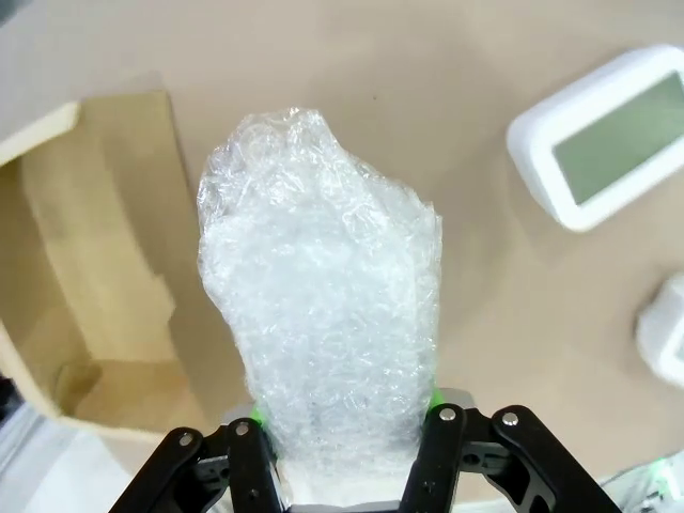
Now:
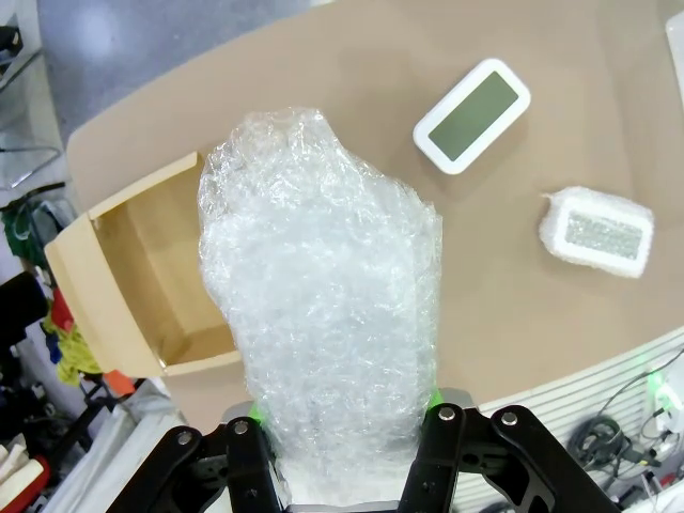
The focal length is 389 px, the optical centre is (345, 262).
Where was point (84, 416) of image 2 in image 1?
hidden
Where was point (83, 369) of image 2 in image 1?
hidden
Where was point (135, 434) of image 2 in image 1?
hidden
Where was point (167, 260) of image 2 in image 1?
[68, 258]
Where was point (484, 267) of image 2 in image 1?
[549, 360]
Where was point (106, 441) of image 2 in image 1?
hidden
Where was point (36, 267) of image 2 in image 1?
out of view
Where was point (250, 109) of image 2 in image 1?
[215, 27]
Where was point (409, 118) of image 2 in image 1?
[508, 99]
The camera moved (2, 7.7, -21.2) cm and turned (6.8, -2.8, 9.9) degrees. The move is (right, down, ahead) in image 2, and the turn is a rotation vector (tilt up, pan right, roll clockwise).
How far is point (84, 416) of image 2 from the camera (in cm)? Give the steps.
In image 1: hidden, so can't triangulate
Estimated depth ≈ 152.1 cm
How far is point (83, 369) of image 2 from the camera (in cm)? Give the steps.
In image 1: hidden, so can't triangulate
Estimated depth ≈ 140.8 cm
